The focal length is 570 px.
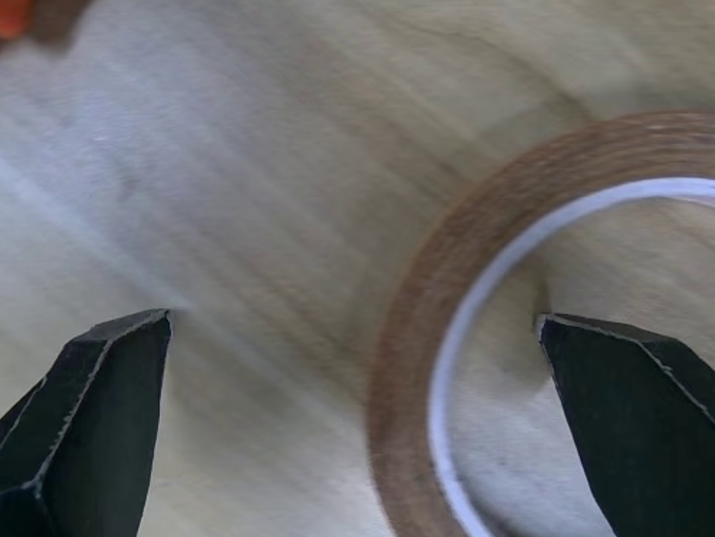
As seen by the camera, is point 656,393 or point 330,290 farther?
point 330,290

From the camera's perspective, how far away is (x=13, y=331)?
10.5 cm

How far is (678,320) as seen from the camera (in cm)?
11.1

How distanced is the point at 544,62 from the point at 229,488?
100 mm

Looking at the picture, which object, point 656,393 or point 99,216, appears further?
point 99,216

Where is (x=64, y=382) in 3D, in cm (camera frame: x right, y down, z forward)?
(-3.6, 1.4, 6.6)

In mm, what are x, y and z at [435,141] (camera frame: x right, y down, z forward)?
(14, -23, 104)

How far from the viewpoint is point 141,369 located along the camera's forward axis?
0.268 feet

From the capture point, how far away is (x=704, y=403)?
0.228 feet

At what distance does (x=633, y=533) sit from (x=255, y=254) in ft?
0.241

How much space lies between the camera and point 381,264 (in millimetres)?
106

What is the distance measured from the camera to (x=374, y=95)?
103 millimetres

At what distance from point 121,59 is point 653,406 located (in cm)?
10.1

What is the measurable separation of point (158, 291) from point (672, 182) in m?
0.095

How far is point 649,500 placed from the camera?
7.8 cm

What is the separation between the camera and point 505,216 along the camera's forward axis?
103mm

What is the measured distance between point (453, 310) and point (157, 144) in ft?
0.203

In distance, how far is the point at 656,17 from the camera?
104 mm

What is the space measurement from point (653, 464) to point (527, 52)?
70 mm

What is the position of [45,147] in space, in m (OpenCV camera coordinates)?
(-0.058, -0.022, 0.100)
